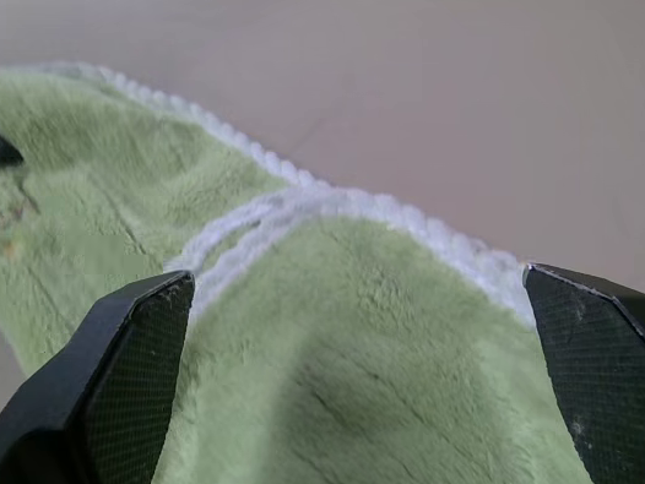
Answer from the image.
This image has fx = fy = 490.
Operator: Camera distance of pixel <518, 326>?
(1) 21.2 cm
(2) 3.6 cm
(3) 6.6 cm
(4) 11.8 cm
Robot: 4
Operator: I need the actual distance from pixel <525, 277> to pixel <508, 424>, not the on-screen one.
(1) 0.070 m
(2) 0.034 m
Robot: 2
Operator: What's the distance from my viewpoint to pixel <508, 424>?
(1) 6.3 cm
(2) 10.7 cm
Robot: 2
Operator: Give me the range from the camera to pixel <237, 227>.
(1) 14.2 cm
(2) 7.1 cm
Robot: 1
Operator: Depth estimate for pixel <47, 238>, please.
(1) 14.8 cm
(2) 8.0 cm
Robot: 1
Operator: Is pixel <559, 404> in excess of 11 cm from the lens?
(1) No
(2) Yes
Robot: 1
